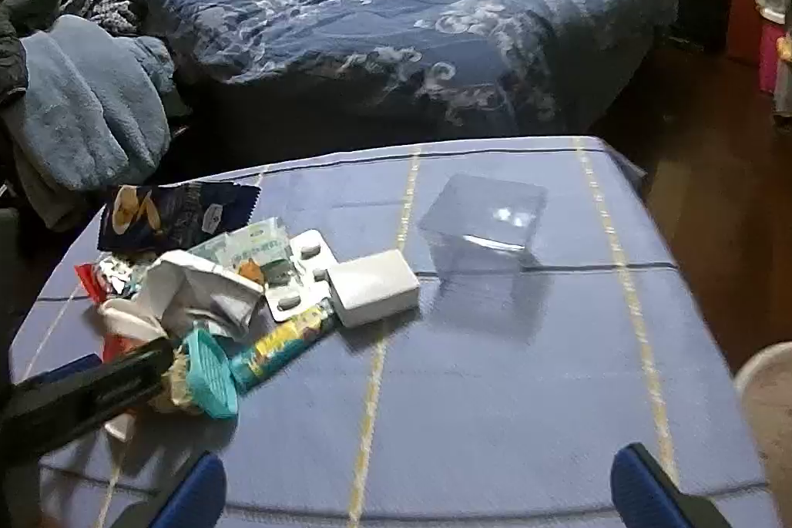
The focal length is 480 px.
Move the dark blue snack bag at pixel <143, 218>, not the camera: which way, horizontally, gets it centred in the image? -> right
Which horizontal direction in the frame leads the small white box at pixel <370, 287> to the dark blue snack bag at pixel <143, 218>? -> left
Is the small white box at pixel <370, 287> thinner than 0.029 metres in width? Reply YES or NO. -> NO
